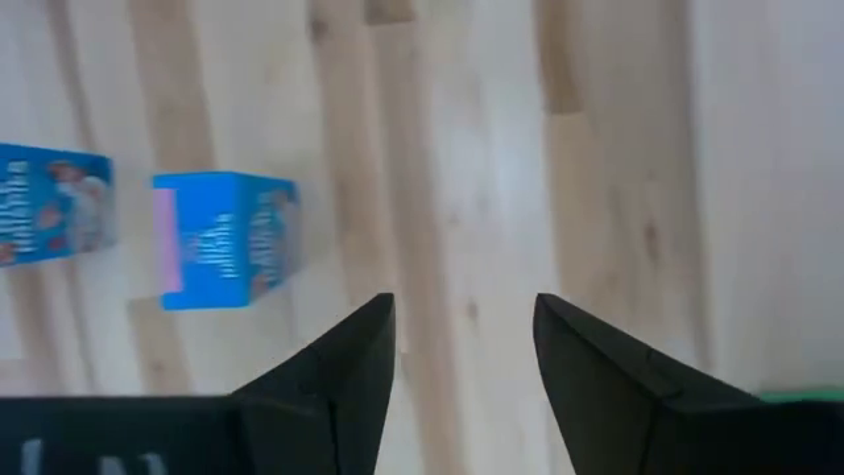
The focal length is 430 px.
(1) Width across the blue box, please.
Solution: Approx. 7.1cm
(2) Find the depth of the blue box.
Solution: Approx. 22.0cm
